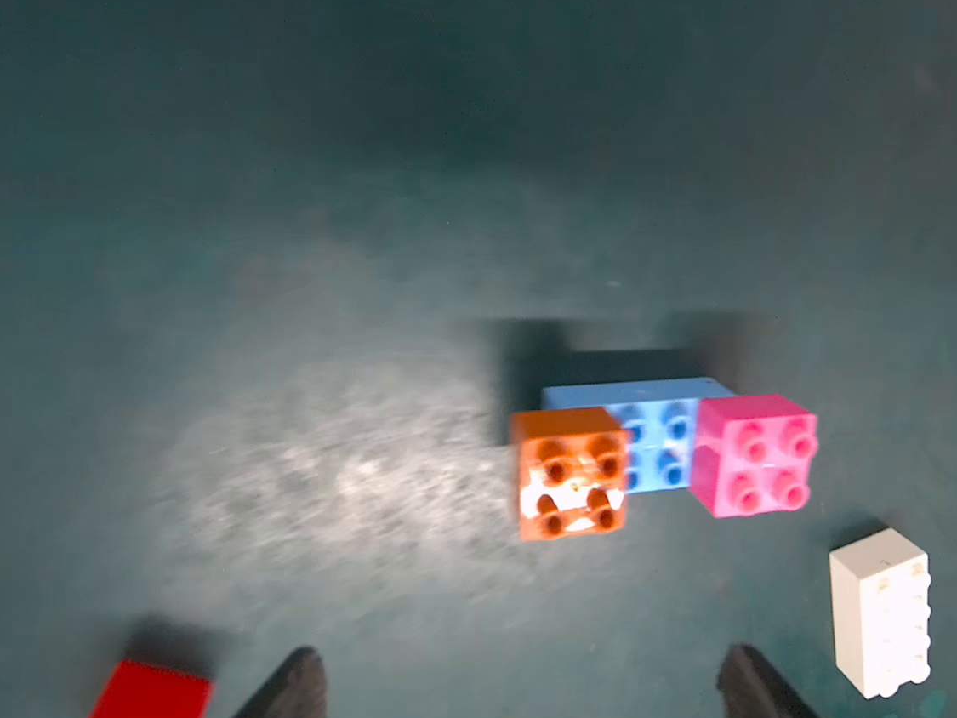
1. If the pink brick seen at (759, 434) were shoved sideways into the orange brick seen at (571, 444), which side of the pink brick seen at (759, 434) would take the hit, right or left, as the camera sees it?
Left
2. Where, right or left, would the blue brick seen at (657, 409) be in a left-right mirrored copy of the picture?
Left
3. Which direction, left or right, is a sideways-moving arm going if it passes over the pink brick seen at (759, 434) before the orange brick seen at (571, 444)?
Left
